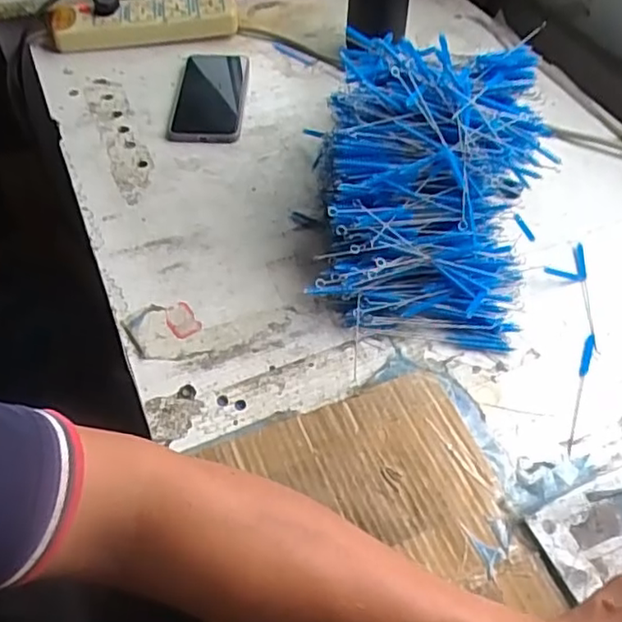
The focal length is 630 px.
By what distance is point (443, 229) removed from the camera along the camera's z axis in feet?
1.735

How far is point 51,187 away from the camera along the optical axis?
1.235m

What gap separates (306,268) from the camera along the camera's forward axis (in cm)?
57.4

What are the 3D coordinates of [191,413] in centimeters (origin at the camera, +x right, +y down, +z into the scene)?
(-9.1, 7.8, 48.3)

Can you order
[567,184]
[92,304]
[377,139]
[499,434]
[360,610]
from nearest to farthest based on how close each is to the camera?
[360,610], [499,434], [377,139], [567,184], [92,304]

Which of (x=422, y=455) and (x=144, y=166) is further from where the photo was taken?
(x=144, y=166)

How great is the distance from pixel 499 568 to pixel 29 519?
0.292 metres

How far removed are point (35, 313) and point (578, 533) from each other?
1.272m

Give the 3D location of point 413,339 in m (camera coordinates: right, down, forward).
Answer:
(0.086, 0.024, 0.526)

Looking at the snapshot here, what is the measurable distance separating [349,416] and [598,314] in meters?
0.246

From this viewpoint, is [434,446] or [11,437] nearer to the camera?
[11,437]

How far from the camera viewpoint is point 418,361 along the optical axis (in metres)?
0.515

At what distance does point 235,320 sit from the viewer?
53.8 centimetres

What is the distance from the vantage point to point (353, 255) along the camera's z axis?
1.718ft

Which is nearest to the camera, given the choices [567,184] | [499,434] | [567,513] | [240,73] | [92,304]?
[567,513]

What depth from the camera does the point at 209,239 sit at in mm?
598

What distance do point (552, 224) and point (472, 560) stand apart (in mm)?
350

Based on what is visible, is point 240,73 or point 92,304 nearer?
point 240,73

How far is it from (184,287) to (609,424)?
366mm

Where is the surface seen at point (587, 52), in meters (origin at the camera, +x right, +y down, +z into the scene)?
(0.389, -0.365, 0.887)

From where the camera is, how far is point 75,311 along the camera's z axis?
1.379m

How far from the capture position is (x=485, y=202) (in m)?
0.539

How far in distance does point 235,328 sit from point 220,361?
0.034m
